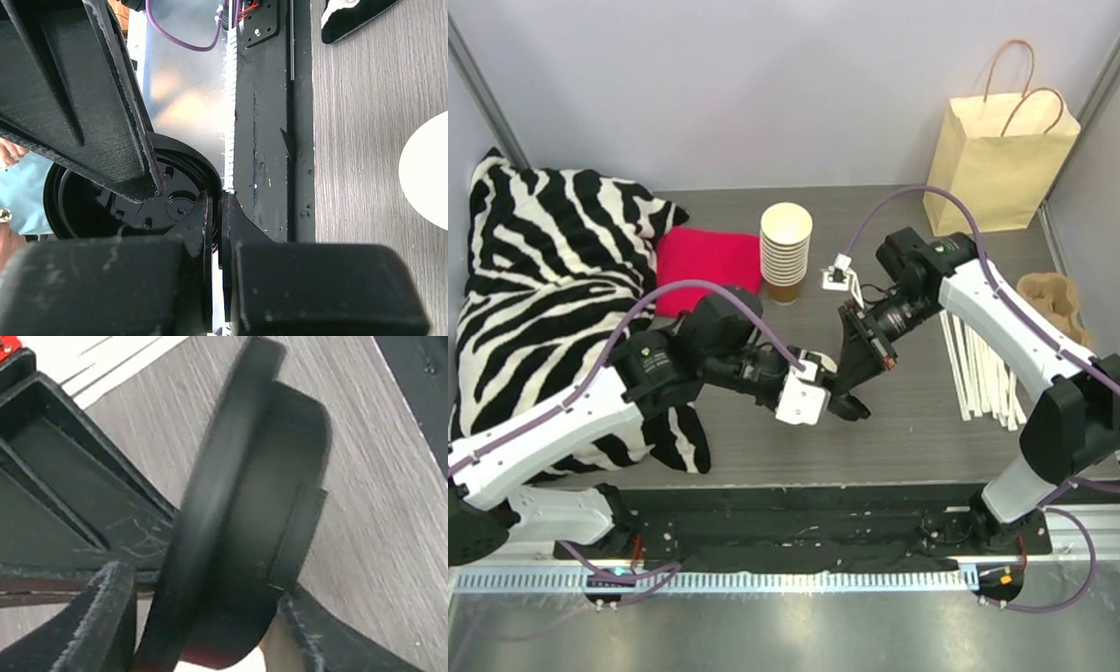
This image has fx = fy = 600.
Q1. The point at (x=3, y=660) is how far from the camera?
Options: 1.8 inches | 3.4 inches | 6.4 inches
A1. 3.4 inches

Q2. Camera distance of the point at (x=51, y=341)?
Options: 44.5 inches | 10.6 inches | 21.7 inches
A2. 21.7 inches

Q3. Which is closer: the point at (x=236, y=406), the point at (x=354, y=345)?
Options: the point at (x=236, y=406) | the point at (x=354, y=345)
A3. the point at (x=236, y=406)

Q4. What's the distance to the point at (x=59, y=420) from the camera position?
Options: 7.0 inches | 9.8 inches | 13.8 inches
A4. 7.0 inches

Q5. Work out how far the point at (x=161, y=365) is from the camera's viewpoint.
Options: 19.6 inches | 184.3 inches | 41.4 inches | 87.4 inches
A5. 19.6 inches

